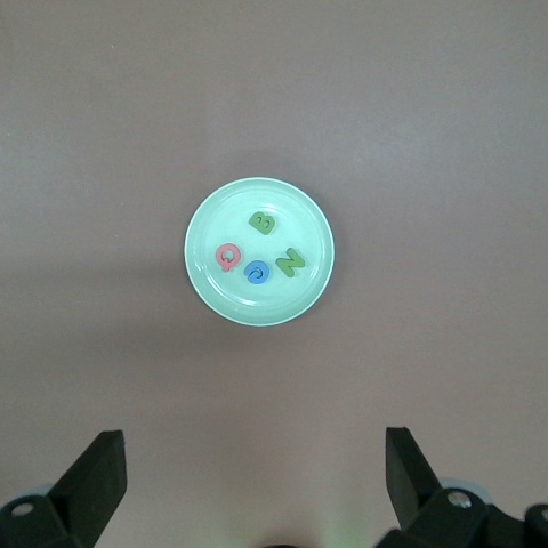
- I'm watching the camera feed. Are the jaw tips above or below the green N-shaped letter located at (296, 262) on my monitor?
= Below
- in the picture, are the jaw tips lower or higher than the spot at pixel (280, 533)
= Higher
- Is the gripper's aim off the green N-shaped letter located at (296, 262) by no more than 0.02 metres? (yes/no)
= No
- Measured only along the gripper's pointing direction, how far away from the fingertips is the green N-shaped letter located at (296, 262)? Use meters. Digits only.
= 0.448
